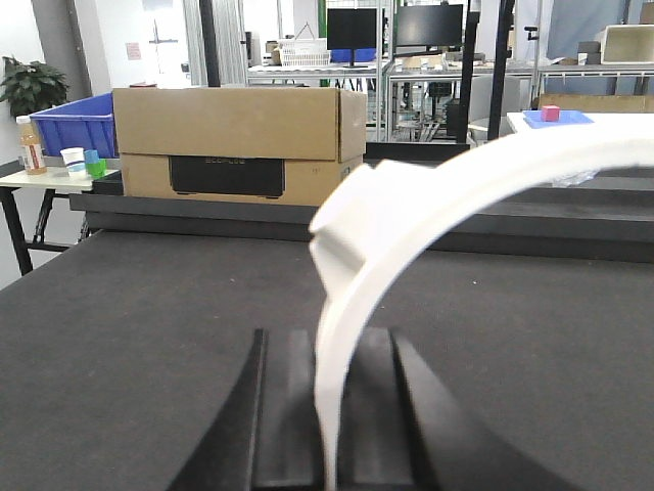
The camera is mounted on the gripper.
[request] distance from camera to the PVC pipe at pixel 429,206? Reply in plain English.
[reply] The depth of the PVC pipe at pixel 429,206 is 8.3 cm.
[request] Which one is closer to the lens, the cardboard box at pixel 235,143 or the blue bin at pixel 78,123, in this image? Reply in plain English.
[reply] Of the two, the cardboard box at pixel 235,143 and the blue bin at pixel 78,123, the one nearest the camera is the cardboard box.
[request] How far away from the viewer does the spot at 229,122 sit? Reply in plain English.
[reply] Seen from the camera, the spot at 229,122 lies at a depth of 96.3 cm.
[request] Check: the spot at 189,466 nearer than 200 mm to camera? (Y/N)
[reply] Y
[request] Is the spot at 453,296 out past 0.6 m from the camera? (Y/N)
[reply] Y
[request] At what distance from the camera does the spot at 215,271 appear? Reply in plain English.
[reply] The spot at 215,271 has a depth from the camera of 89.3 cm.
